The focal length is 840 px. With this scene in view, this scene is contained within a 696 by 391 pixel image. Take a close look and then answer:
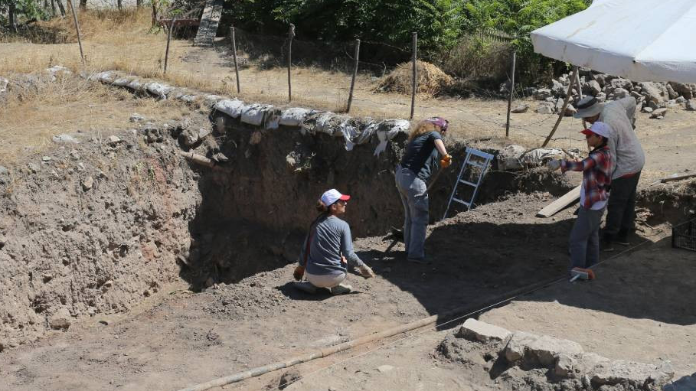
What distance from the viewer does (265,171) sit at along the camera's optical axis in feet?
45.5

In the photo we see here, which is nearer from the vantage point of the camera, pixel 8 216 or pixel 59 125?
pixel 8 216

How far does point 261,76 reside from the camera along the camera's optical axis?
1698 centimetres

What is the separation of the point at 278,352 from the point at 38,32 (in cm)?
1623

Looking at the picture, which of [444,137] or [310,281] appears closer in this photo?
[310,281]

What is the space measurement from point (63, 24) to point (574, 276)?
1831 cm

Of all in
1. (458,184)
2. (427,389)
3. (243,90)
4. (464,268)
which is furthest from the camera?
(243,90)

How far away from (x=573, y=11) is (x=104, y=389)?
37.2ft

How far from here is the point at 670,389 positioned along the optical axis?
5.37 meters

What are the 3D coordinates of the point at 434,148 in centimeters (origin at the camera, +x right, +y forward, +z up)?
(97, 948, 53)

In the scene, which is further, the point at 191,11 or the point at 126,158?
the point at 191,11

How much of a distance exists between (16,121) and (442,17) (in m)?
8.32

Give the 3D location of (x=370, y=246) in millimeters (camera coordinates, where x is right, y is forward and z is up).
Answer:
(276, 10253, -620)

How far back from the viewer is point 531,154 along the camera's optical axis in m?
11.1

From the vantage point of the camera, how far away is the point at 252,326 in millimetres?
8446

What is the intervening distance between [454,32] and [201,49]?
6320 mm

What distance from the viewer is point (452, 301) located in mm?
8578

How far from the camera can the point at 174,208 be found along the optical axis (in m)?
13.3

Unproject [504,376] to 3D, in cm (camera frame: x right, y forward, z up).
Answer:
(118, 646, -137)

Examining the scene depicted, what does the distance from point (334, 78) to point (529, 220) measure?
7469 mm

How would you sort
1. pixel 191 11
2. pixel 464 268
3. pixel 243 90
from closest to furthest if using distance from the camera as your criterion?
1. pixel 464 268
2. pixel 243 90
3. pixel 191 11

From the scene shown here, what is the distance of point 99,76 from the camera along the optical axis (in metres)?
15.8

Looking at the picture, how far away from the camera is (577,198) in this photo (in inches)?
408
